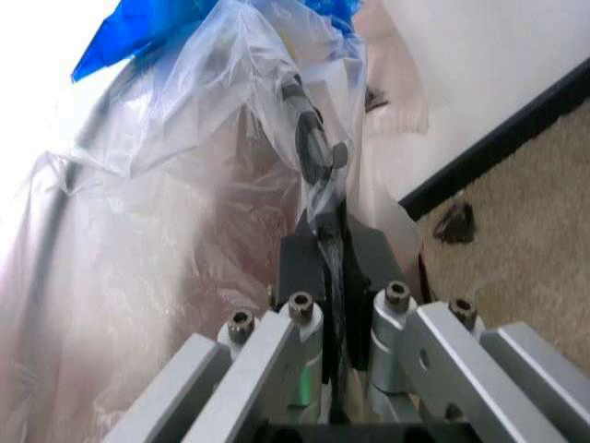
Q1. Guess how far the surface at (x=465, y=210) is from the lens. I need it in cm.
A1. 48.1 cm.

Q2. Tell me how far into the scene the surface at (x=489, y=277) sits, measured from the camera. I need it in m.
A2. 0.421 m.

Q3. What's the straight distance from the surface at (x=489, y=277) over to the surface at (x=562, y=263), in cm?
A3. 8.0 cm.

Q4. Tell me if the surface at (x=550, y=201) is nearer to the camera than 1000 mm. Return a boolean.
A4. True

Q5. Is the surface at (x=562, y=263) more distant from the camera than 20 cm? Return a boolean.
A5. True

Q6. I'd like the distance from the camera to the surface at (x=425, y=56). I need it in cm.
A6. 38.9 cm.

